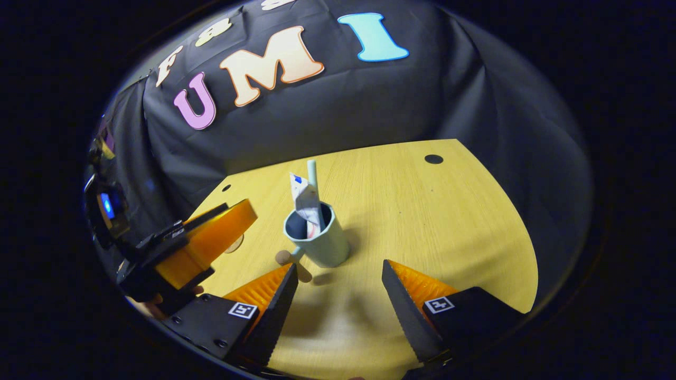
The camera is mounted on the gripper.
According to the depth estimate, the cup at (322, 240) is 21.3cm from the camera.
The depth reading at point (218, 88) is 41.0cm.
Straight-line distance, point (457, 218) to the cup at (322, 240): 25.4cm.
